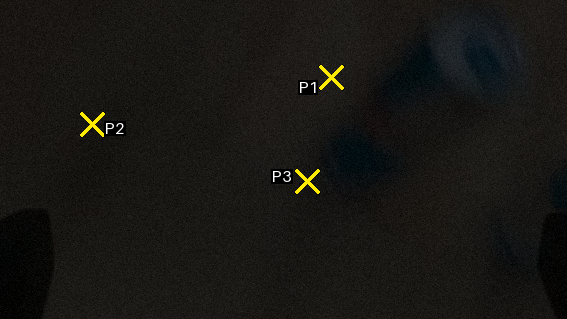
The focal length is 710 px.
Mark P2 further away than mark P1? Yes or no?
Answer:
no
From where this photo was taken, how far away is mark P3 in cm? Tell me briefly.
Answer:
The camera depth at mark P3 is 42.4 cm.
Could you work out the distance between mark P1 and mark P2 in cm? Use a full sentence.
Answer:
The segment joining mark P1 and mark P2 has a length of 15.8 cm.
